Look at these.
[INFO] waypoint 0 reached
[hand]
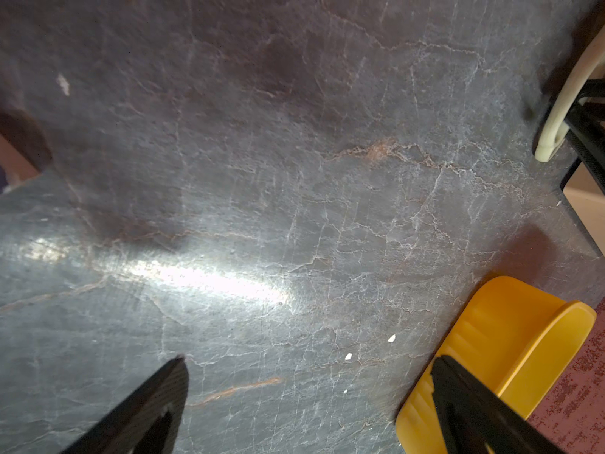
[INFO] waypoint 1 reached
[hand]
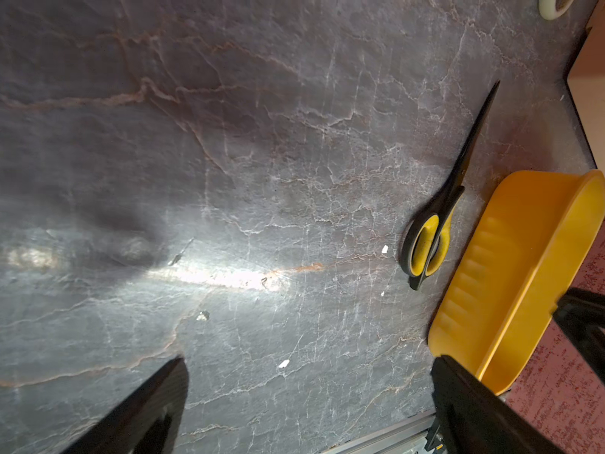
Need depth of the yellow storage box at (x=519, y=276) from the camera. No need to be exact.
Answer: It's about 225mm away.
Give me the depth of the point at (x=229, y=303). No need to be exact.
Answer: 153mm.
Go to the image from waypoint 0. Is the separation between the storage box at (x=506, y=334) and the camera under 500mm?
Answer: Yep
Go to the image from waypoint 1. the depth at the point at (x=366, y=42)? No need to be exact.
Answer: That's 143mm.
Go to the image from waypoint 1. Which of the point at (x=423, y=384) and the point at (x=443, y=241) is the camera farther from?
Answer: Farther: the point at (x=423, y=384)
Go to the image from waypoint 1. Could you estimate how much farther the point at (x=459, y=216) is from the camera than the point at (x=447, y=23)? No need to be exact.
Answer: Something like 86mm.
